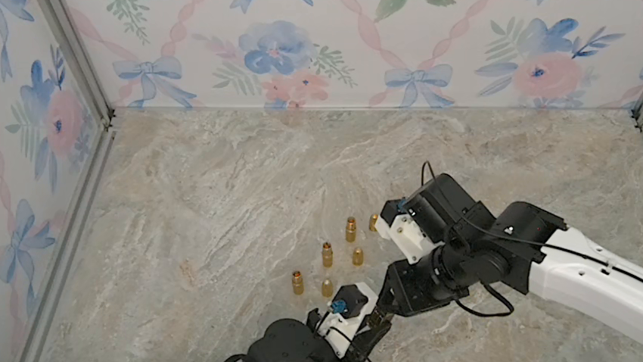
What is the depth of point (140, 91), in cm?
123.6
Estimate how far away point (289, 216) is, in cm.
106.7
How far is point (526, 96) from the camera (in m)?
1.25
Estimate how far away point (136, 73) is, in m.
1.20
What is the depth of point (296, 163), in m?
1.15
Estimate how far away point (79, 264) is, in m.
1.00
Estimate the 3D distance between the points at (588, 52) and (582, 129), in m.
0.16
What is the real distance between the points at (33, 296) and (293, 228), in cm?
47.6
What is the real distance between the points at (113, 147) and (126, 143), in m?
0.03
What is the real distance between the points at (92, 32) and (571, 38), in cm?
94.9
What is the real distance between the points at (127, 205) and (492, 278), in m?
0.76
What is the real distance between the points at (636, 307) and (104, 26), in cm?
102.1
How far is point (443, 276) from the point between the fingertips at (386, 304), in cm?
14.7
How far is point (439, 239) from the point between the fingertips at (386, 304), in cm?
18.4
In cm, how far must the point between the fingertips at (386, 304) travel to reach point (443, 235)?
21.3
